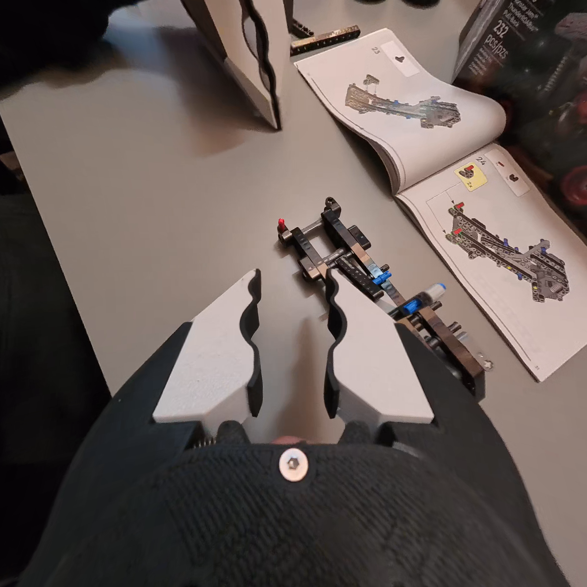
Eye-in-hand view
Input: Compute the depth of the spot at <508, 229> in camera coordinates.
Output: 230 mm
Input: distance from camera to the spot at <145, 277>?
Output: 204 mm
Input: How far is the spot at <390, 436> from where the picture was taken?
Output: 61 mm
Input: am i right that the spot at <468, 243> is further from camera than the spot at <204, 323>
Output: Yes
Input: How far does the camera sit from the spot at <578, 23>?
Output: 176 mm
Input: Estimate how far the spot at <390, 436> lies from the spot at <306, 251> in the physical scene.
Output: 150 mm
